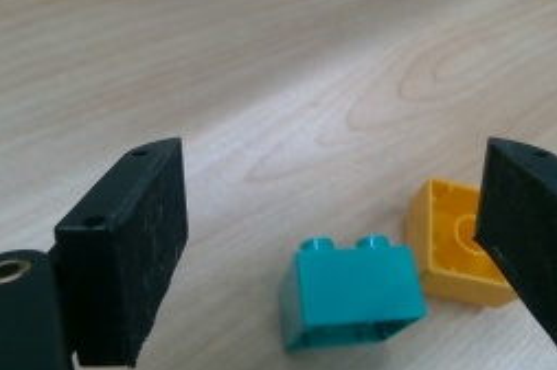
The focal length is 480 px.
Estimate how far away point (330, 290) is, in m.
0.120
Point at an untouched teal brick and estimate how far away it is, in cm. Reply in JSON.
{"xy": [351, 294], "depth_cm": 12.0}
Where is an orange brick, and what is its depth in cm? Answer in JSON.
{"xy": [450, 252], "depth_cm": 14.7}
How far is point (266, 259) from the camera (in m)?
0.153
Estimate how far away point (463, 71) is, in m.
0.216
